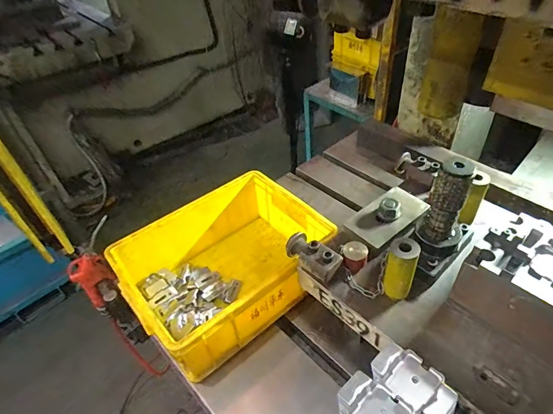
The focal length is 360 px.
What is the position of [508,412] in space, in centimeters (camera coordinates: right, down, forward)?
(27.5, 24.4, 41.1)

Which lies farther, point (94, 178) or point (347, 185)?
point (94, 178)

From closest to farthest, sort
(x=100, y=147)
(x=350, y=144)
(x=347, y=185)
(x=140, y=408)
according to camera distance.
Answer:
(x=347, y=185), (x=350, y=144), (x=140, y=408), (x=100, y=147)

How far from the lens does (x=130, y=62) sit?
2407 mm

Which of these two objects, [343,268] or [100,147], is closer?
[343,268]

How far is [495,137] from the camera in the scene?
1296 mm

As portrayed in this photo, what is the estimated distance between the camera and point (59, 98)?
2.348 m

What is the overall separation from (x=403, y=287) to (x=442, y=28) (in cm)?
34.7

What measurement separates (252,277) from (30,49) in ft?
7.280

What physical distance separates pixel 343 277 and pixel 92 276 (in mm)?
506

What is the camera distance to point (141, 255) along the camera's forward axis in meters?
0.708

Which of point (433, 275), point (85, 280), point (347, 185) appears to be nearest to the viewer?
point (433, 275)

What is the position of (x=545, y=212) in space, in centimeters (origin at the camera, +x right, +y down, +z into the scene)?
(58.2, 1.2, 74.6)

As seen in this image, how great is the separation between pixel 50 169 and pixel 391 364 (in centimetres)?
249.8

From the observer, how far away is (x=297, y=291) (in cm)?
68.1

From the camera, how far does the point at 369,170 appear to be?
0.990 metres

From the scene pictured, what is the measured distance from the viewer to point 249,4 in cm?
167.9

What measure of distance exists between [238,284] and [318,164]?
44.4 cm

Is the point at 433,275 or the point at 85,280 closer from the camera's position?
the point at 433,275

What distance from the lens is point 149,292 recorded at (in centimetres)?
70.6

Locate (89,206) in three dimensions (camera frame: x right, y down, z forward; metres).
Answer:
(-1.293, -0.004, 2.645)

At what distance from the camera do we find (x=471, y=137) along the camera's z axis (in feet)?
3.244

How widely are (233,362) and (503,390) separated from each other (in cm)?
40.2
